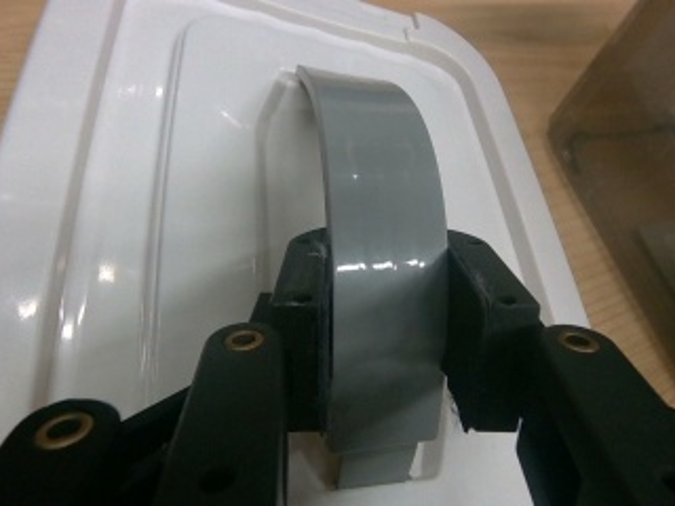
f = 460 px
Give me the depth of pixel x=619, y=85. Use millimeters. Digits only.

208

Estimate how far from the lens the grey handle at x=384, y=262 is. Use millimeters. Digits only.

91

How far does the camera sit from pixel x=522, y=205? Use millimeters. Digits only.

214

how far between the grey handle at x=384, y=262 and pixel x=486, y=384
Use millimeters. Digits only.

29

As seen in the photo, which lies farther from the camera: pixel x=85, y=167 or pixel x=616, y=367?

pixel x=85, y=167

For this image, determine the depth of pixel x=486, y=384. Use millimeters. Digits only.

79

Checking: how far is pixel x=323, y=119 from my camera right now? Use millimeters. Digits only.

104

